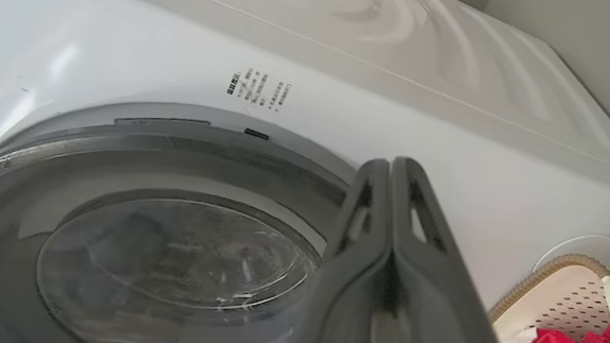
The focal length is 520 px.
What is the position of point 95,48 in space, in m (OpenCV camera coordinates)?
(-0.163, -0.096, 0.409)

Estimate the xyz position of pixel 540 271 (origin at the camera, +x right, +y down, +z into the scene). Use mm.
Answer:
(244, 105, 538)

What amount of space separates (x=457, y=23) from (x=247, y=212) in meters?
0.370

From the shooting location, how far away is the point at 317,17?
48.2 cm

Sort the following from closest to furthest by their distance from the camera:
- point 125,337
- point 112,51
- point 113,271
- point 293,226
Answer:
point 112,51
point 293,226
point 113,271
point 125,337

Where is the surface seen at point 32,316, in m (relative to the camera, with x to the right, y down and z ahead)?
(-0.283, 0.148, 0.599)

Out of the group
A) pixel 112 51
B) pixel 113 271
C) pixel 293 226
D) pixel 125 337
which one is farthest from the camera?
pixel 125 337

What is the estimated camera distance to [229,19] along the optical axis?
0.415 metres

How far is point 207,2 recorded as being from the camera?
0.421 meters

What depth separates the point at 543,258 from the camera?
1.765 feet

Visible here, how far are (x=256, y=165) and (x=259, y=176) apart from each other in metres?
0.013

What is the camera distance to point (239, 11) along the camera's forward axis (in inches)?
17.02

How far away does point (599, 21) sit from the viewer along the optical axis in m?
0.721

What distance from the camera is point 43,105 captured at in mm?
444

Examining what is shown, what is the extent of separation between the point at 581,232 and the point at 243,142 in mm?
352

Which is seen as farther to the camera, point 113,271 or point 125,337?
point 125,337

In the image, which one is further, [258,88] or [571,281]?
[571,281]

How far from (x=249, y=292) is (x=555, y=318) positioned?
1.137 feet

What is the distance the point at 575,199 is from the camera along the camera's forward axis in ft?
1.590

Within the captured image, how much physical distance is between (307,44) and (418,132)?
122mm

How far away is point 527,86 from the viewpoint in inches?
22.13

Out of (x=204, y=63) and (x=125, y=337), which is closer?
(x=204, y=63)

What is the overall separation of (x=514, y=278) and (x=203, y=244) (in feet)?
1.095
